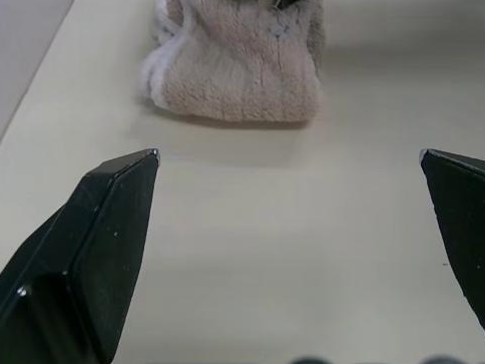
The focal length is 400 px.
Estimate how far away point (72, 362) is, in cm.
6.4
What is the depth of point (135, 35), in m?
0.305
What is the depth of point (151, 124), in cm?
24.4
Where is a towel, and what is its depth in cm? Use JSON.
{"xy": [238, 52], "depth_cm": 22.9}
